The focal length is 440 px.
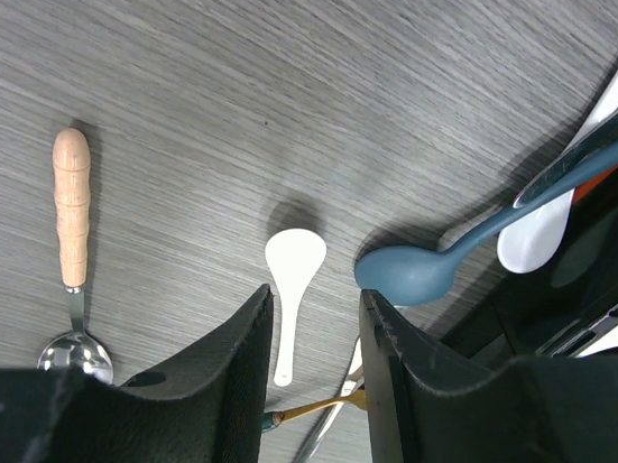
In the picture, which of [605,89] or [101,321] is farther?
[101,321]

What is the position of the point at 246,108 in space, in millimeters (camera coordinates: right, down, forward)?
(-22, -43, 155)

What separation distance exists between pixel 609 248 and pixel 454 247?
0.060m

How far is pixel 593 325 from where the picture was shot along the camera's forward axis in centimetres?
15.0

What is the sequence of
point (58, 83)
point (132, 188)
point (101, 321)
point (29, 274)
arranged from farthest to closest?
point (101, 321), point (29, 274), point (132, 188), point (58, 83)

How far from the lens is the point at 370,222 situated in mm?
186

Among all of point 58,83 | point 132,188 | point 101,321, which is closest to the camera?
point 58,83

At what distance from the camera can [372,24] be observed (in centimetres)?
13.8

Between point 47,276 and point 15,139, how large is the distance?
6.9 cm

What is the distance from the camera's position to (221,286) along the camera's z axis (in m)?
0.209

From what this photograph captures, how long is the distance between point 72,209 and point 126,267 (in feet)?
0.137

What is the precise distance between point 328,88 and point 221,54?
3.6cm

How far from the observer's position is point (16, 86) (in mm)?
150

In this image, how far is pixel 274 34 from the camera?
0.140 meters

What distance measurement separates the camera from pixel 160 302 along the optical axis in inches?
8.47

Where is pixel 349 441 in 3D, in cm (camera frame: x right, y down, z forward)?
(2.9, 15.0, 30.9)

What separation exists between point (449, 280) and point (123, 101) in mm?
144

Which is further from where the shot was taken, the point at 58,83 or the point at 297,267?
the point at 297,267

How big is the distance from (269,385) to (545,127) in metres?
0.199

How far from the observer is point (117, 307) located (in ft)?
0.711

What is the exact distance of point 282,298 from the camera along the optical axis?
0.210 meters

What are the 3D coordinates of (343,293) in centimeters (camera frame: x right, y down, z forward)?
(1.7, 3.0, 21.3)

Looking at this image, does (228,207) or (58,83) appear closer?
(58,83)
